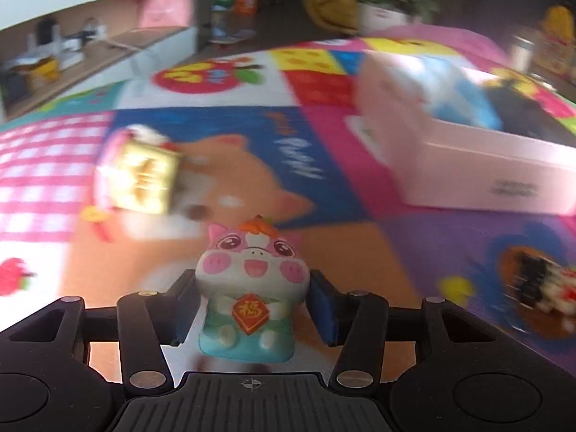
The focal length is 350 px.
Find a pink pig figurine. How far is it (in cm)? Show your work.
Location: (252, 287)
Edges: (202, 291), (307, 291)
Apparent size = 307 - 202 = 105 px
True size ≈ 3.9 cm
Distance from the camera = focal length × true size / apparent size = 350 × 3.9 / 105 = 13.0 cm
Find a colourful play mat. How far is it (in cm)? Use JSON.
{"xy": [414, 258], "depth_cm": 19.7}
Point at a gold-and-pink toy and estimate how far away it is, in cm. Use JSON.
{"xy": [144, 174], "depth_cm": 19.8}
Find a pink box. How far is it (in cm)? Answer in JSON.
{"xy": [485, 160], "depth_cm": 20.9}
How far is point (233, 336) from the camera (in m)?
0.120
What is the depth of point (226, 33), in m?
2.823
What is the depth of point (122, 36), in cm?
180.8
